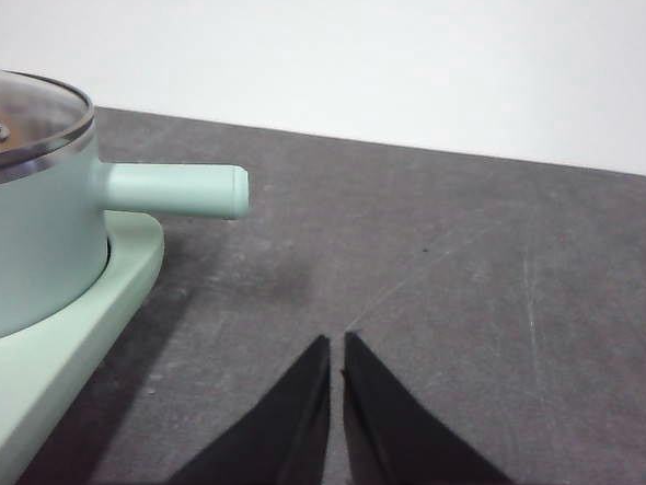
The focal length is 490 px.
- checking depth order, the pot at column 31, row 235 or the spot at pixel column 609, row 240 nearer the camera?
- The pot at column 31, row 235 is the nearer one.
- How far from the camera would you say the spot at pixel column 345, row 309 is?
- The spot at pixel column 345, row 309 sits about 14.9 inches away.
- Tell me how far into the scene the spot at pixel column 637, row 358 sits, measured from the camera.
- 14.3 inches from the camera.
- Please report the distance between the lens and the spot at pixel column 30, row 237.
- I'd estimate 9.3 inches.
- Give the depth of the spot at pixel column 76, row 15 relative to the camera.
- Somewhere near 26.6 inches.
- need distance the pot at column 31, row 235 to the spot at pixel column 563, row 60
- It's about 25.6 inches.
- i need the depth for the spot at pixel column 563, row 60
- I'd say 25.2 inches.
